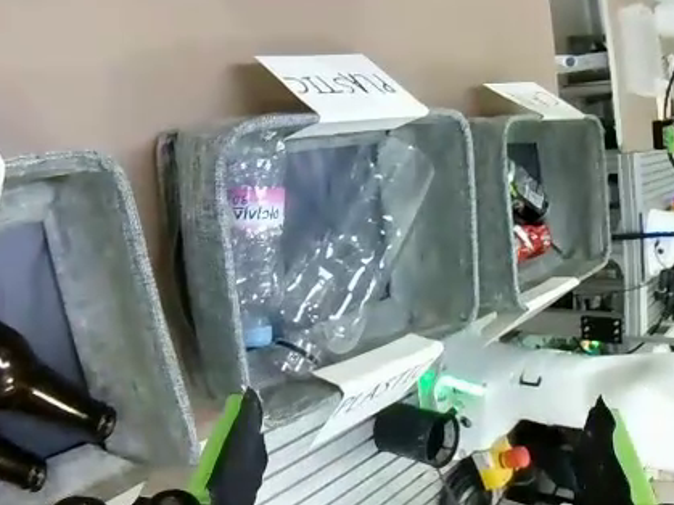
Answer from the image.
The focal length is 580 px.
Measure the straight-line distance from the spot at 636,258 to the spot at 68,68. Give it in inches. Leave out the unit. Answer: 69.2
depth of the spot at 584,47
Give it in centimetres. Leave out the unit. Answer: 293.7
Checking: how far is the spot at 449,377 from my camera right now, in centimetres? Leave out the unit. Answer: 88.8
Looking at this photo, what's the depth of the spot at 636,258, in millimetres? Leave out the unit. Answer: 1701
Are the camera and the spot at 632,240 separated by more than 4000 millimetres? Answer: No.
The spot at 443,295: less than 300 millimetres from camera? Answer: No.
